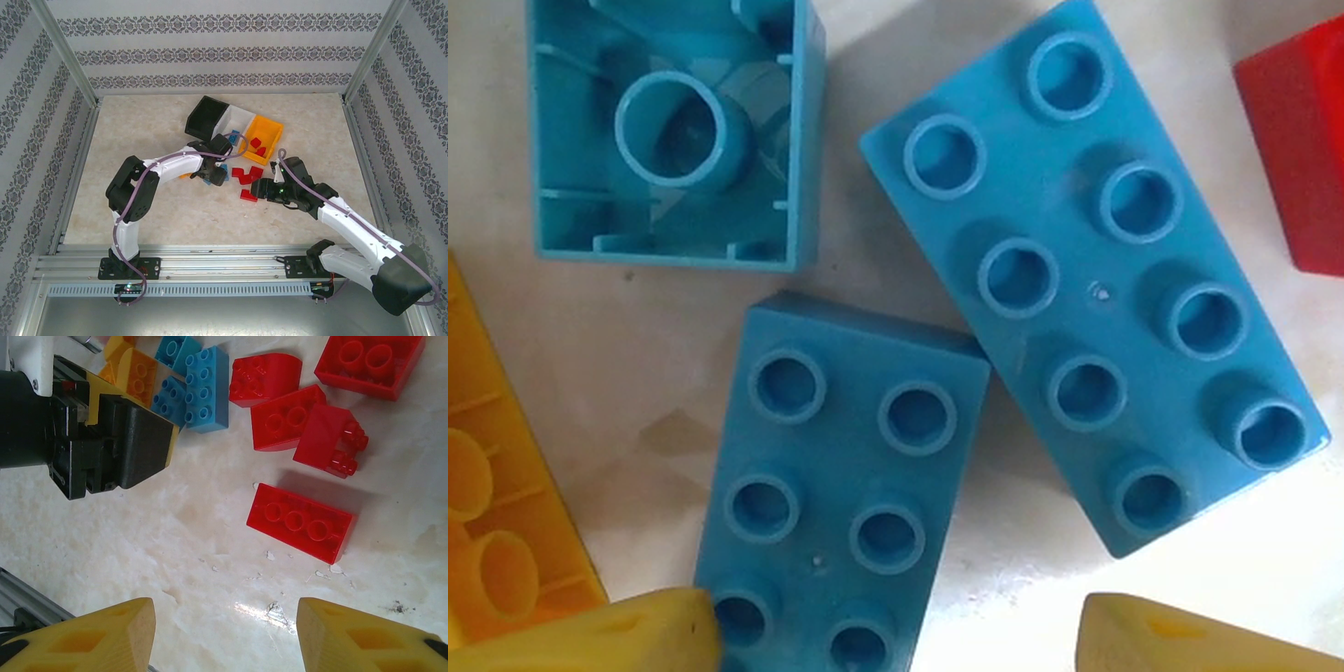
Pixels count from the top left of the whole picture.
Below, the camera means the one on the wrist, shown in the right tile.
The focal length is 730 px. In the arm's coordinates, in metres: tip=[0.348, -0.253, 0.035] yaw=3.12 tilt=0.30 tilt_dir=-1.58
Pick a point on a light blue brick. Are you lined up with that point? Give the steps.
Light blue brick: pixel (819, 520)
Where the gripper would land: (895, 619)
Gap right in the picture ≈ -0.009 m
Gap up in the picture ≈ 0.013 m
Picture right, in the arm's axes = (cos(yaw), sin(yaw)) = (cos(3.12), sin(3.12)) = (-1.000, 0.022)
Picture up, in the arm's axes = (-sin(yaw), cos(yaw)) = (-0.022, -1.000)
Move = gap right × picture right + gap up × picture up = -0.009 × (-1.000, 0.022) + 0.013 × (-0.022, -1.000) = (0.009, -0.013) m
New position = tip + move = (0.348, -0.253) + (0.009, -0.013) = (0.357, -0.266) m
Distance to move = √(0.009² + (-0.013)²) = 0.016 m
Lined up (within 0.02 m)? 0.016 < 0.02, so yes
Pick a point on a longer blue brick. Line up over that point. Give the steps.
Longer blue brick: pixel (1094, 273)
Where the gripper would land: (895, 619)
Gap right in the picture ≈ 0.024 m
Gap up in the picture ≈ 0.046 m
Picture right, in the arm's axes = (cos(yaw), sin(yaw)) = (cos(3.12), sin(3.12)) = (-1.000, 0.022)
Picture up, in the arm's axes = (-sin(yaw), cos(yaw)) = (-0.022, -1.000)
Move = gap right × picture right + gap up × picture up = 0.024 × (-1.000, 0.022) + 0.046 × (-0.022, -1.000) = (-0.025, -0.045) m
New position = tip + move = (0.348, -0.253) + (-0.025, -0.045) = (0.323, -0.298) m
Distance to move = √((-0.025)² + (-0.045)²) = 0.051 m
Lined up before the move (within 0.02 m)? 0.051 ≥ 0.02, so no
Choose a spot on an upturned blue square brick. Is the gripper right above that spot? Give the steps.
Upturned blue square brick: pixel (673, 116)
Where the gripper would land: (895, 619)
Gap right in the picture ≈ -0.029 m
Gap up in the picture ≈ 0.064 m
Picture right, in the arm's axes = (cos(yaw), sin(yaw)) = (cos(3.12), sin(3.12)) = (-1.000, 0.022)
Picture up, in the arm's axes = (-sin(yaw), cos(yaw)) = (-0.022, -1.000)
Move = gap right × picture right + gap up × picture up = -0.029 × (-1.000, 0.022) + 0.064 × (-0.022, -1.000) = (0.028, -0.065) m
New position = tip + move = (0.348, -0.253) + (0.028, -0.065) = (0.376, -0.318) m
Distance to move = √(0.028² + (-0.065)²) = 0.071 m
Lined up (within 0.02 m)? 0.071 ≥ 0.02, so no
